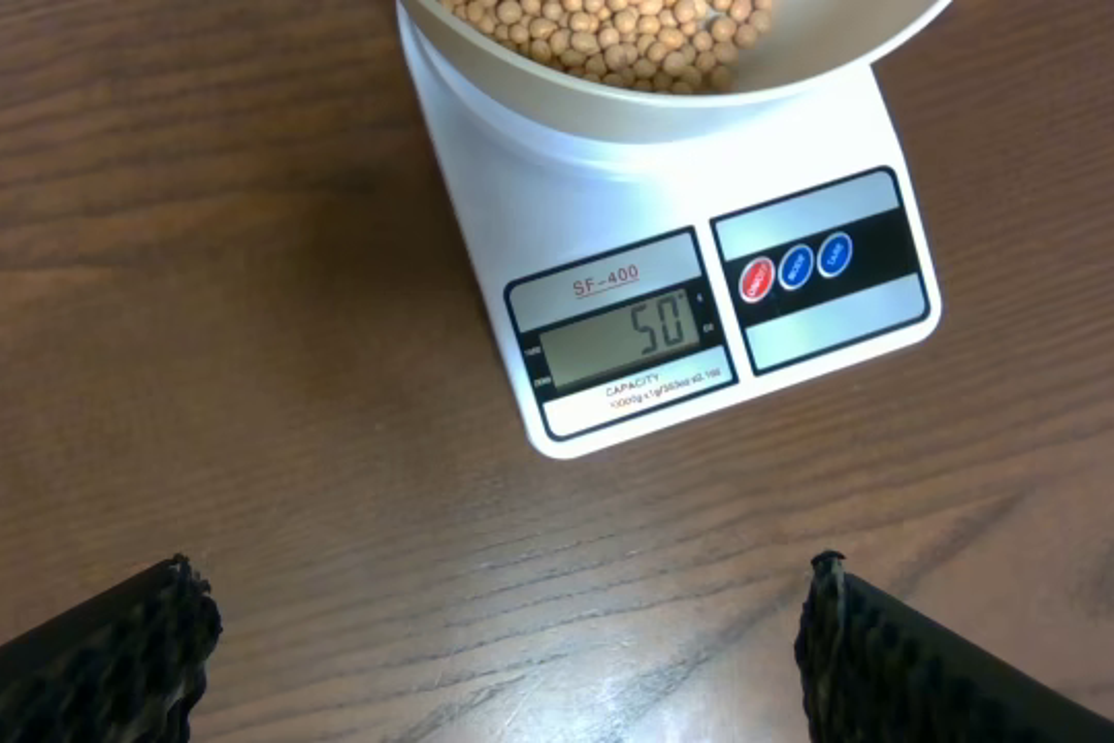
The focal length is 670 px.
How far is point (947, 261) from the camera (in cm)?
24.9
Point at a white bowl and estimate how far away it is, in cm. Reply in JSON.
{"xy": [605, 114], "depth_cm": 15.5}
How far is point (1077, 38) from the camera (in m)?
0.258
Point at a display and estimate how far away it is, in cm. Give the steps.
Position in the image: (642, 331)
Edge pixels: (548, 363), (691, 315)
Size in the image = sqrt((691 - 548)^2 + (363 - 315)^2) = 151 px
True size: about 5.1 cm
Distance from the camera = focal length * true size / size in the image = 670 * 5.1 / 151 = 22.6 cm
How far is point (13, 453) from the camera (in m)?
0.229
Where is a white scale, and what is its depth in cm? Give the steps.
Position in the image: (706, 269)
Edge pixels: (466, 239), (884, 104)
Size in the image = sqrt((884 - 466)^2 + (239 - 104)^2) = 439 px
True size: about 15.1 cm
Distance from the camera = focal length * true size / size in the image = 670 * 15.1 / 439 = 23.0 cm
